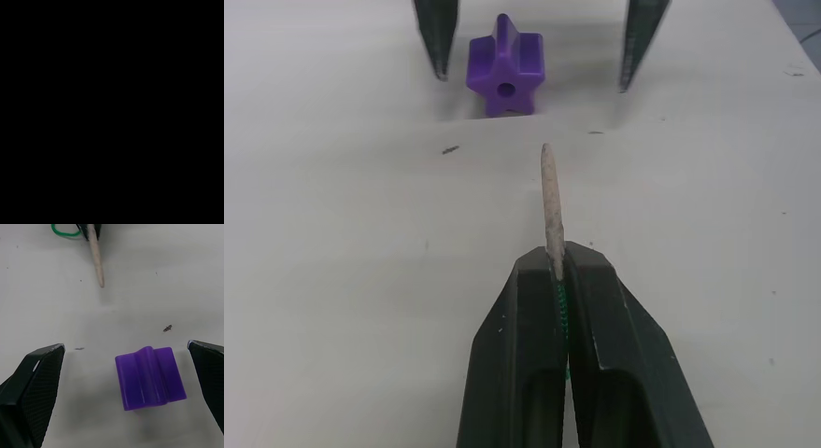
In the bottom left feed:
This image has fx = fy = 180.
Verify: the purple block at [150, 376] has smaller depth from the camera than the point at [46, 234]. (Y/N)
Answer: Y
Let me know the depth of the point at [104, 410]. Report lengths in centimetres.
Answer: 10.0 cm
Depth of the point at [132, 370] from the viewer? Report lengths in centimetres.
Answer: 9.2 cm
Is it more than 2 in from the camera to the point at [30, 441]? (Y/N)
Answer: Y
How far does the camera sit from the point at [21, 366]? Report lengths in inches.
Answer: 2.7 in
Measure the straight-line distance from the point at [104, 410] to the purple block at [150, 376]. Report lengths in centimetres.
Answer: 3.4 cm
